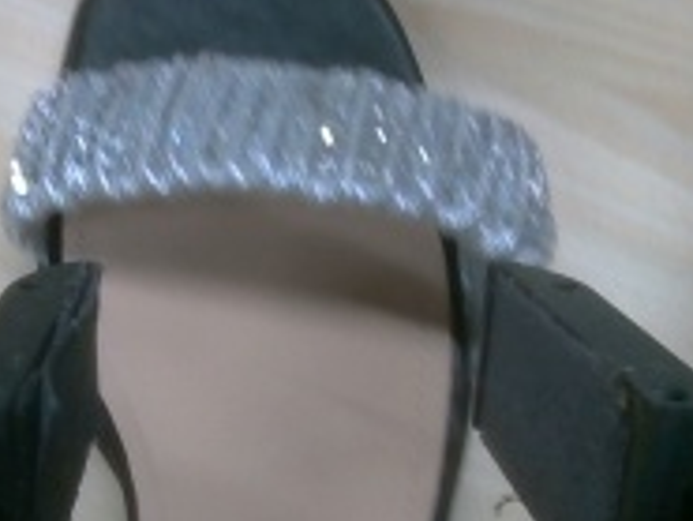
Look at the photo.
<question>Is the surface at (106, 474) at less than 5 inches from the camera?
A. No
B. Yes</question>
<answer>A.</answer>
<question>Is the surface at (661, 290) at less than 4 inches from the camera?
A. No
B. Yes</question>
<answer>A.</answer>
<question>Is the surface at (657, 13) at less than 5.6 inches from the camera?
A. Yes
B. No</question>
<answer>B.</answer>
